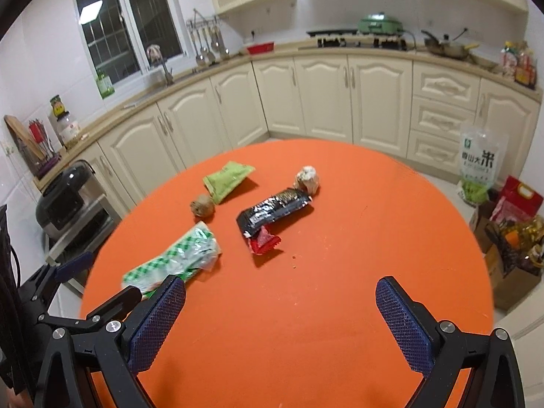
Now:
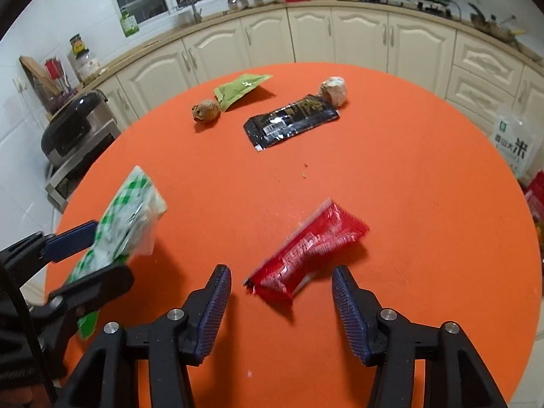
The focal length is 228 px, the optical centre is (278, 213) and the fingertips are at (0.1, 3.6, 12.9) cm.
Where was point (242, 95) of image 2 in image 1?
[231, 189]
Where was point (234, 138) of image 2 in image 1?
[230, 232]
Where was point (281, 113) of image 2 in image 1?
[265, 205]
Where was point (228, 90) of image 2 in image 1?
[218, 184]
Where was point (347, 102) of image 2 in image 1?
[320, 187]
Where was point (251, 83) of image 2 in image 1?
[237, 177]
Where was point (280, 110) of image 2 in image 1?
[264, 203]
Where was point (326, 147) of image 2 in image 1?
[306, 236]
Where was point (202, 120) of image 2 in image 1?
[201, 216]
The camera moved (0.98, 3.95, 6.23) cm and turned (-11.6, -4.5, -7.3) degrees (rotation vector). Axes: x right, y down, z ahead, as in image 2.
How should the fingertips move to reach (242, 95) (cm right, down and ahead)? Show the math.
Same point in image 1: (231, 189)
Lens distortion: too large to triangulate
Depth ≈ 25.9 cm
Right of the camera ≈ -4.5 cm
Down from the camera ≈ -14.9 cm
Offset = (right, down, depth) - fingertips = (-4.5, -14.9, 25.9) - (0.1, 3.6, 12.9) = (-4.6, -18.5, 13.0) cm
Would closing now pinch that exact spot? no
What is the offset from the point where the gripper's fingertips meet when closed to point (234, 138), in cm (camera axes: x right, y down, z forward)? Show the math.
Same point in image 1: (230, 232)
Lens distortion: too large to triangulate
Depth ≈ 22.0 cm
Right of the camera ≈ -4.5 cm
Down from the camera ≈ -7.6 cm
Offset = (right, down, depth) - fingertips = (-4.5, -7.6, 22.0) - (0.1, 3.6, 12.9) = (-4.6, -11.2, 9.1) cm
Would closing now pinch that exact spot? no
